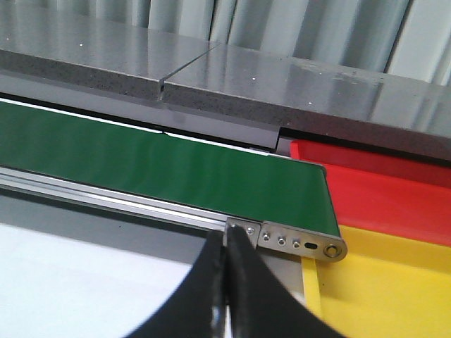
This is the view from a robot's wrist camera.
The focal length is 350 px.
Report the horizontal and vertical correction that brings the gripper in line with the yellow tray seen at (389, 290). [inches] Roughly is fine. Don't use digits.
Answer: Right: seven inches / down: seven inches
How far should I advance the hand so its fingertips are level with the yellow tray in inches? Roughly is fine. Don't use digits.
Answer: Eight inches
